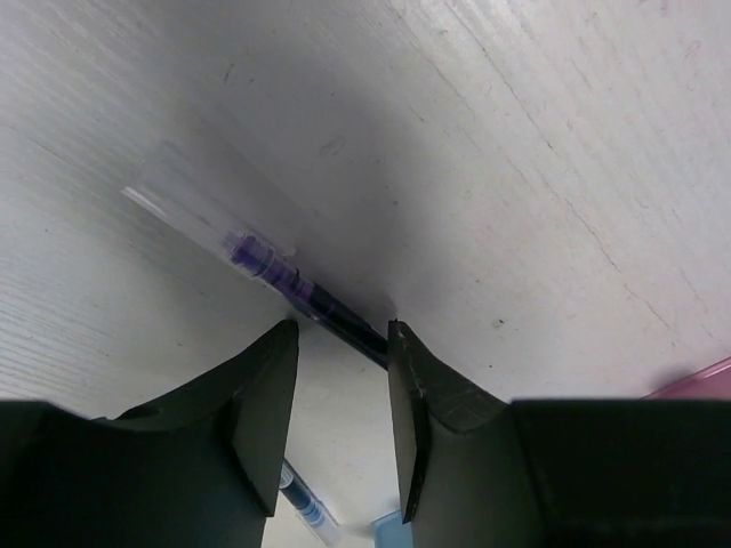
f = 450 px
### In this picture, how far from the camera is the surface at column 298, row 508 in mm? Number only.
234

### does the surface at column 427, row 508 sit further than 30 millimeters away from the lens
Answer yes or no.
yes

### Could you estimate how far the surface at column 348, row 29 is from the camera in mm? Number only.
93

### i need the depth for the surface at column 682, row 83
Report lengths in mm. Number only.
109

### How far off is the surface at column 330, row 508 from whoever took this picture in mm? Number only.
248

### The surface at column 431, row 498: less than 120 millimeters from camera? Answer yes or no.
yes

